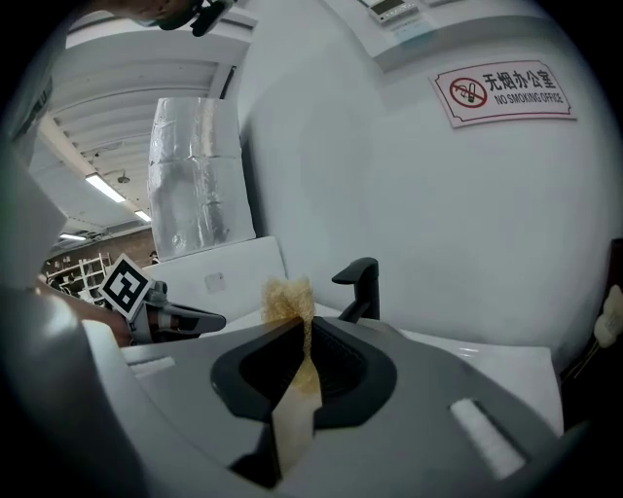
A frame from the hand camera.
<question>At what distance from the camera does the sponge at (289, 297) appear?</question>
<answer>about 114 millimeters</answer>
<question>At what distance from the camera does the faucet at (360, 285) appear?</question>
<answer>about 210 millimeters</answer>
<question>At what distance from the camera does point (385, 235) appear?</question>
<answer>about 273 millimeters</answer>
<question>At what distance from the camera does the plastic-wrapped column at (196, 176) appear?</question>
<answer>about 417 millimeters</answer>
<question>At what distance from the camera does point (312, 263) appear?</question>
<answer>about 446 millimeters</answer>
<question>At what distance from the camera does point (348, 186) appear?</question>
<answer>about 310 millimeters</answer>
